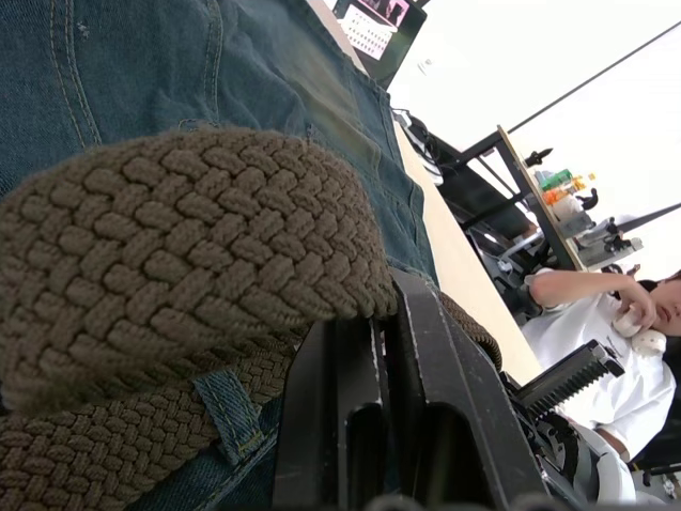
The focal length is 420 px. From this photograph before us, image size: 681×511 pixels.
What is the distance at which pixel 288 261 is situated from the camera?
0.061 m

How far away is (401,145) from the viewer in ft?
1.883

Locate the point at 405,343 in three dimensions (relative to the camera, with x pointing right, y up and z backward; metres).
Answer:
(0.010, -0.014, -0.066)

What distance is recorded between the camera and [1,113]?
148 mm

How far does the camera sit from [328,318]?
63 mm

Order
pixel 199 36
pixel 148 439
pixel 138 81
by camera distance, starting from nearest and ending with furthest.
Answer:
1. pixel 148 439
2. pixel 138 81
3. pixel 199 36

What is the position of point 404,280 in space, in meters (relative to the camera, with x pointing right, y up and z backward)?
(0.012, -0.005, -0.080)

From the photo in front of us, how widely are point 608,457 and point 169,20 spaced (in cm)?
29.3

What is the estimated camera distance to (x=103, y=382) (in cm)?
6.0

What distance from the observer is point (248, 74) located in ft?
0.937

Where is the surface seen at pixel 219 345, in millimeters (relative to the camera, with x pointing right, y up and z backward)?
(-17, -13, -61)

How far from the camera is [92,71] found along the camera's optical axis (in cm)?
17.9

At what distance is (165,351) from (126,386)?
1.1cm

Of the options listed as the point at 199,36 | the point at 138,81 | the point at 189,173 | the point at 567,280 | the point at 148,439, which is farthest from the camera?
the point at 567,280

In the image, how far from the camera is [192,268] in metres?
0.058

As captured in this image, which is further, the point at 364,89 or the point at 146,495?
the point at 364,89

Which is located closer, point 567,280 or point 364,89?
point 364,89

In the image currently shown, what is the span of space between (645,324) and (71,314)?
1386 mm

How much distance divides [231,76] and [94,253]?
0.241 meters

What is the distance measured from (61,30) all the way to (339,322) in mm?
182

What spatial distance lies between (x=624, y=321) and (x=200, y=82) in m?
1.287

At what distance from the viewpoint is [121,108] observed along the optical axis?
18.8 centimetres
